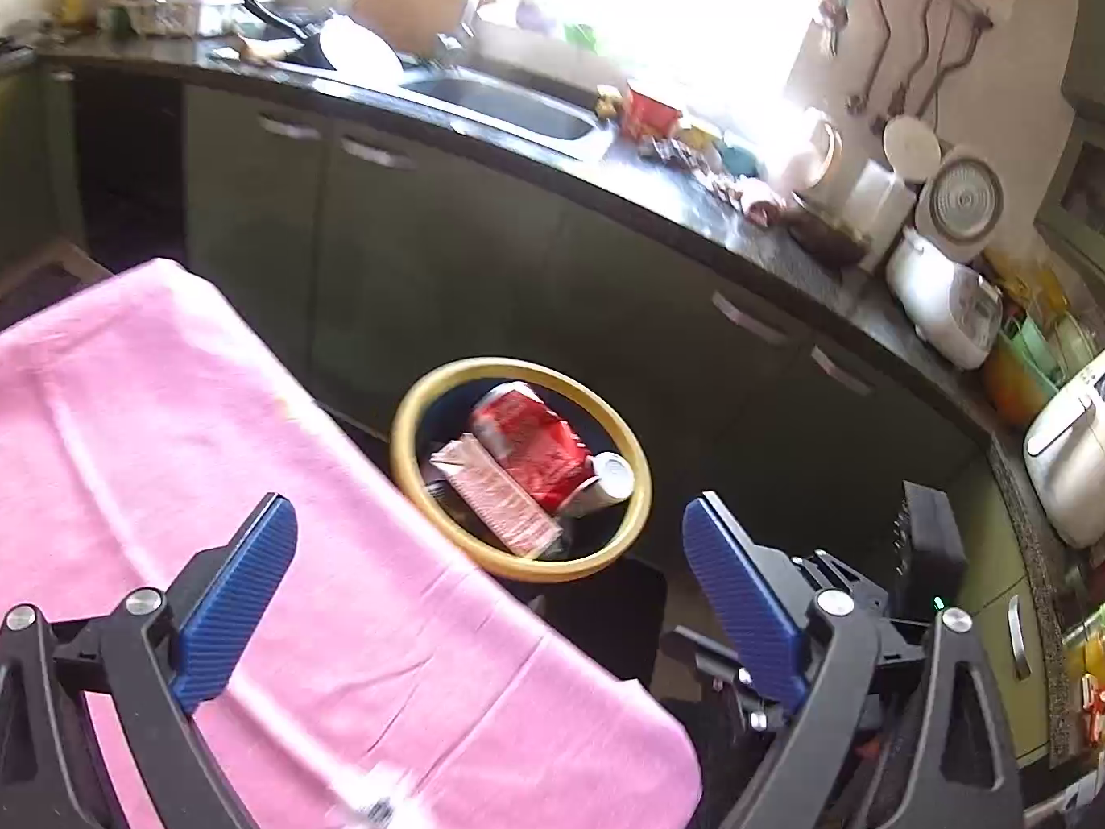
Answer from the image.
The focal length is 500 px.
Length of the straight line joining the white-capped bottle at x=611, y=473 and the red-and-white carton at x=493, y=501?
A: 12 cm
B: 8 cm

A

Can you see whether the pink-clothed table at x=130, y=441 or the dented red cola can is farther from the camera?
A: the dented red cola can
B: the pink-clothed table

A

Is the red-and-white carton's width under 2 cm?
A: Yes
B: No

B

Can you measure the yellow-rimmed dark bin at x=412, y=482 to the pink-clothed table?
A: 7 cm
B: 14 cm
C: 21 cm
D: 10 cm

C

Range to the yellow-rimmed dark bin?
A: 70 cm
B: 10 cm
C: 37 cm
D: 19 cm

C

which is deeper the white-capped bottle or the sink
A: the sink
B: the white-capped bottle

A

